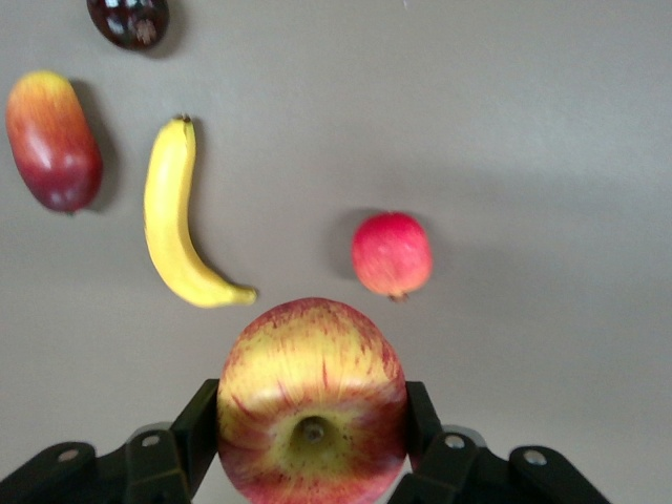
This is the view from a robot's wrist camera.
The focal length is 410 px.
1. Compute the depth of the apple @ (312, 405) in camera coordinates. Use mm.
123 mm
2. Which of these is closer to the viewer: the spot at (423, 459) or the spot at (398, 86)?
the spot at (423, 459)
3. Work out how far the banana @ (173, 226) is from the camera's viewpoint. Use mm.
380 mm
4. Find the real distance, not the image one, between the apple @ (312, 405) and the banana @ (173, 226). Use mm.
306 mm
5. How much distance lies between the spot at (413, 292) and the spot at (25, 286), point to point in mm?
415 mm
